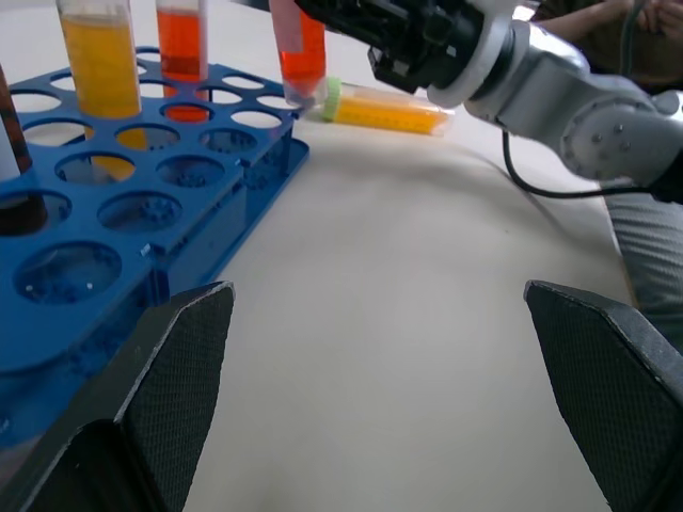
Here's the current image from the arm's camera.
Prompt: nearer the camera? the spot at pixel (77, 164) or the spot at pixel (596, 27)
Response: The spot at pixel (77, 164)

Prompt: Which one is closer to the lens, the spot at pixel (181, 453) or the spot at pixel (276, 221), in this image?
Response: The spot at pixel (181, 453)

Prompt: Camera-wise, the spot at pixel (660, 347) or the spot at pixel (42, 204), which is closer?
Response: The spot at pixel (660, 347)

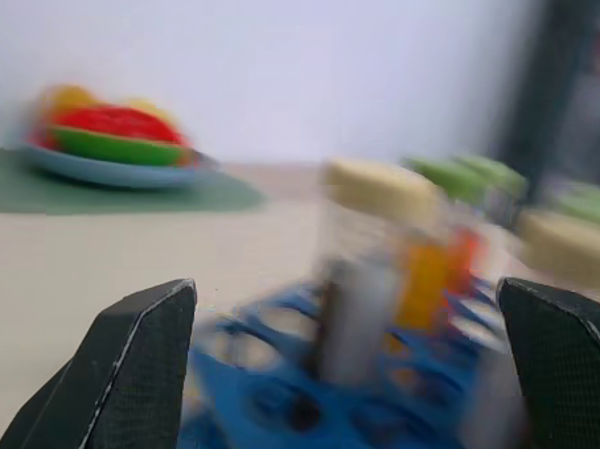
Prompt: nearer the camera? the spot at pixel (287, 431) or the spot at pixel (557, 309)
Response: The spot at pixel (557, 309)

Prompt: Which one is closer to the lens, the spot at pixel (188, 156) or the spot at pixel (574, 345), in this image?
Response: The spot at pixel (574, 345)

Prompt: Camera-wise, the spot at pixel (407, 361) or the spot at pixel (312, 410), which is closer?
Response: The spot at pixel (312, 410)

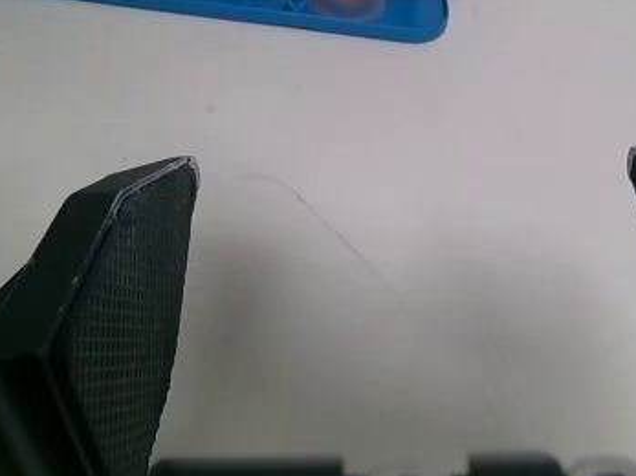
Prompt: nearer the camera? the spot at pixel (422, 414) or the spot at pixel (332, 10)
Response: The spot at pixel (422, 414)

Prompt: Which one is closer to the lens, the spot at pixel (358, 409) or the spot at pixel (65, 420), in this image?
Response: The spot at pixel (65, 420)

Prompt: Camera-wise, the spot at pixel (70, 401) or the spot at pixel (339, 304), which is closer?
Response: The spot at pixel (70, 401)

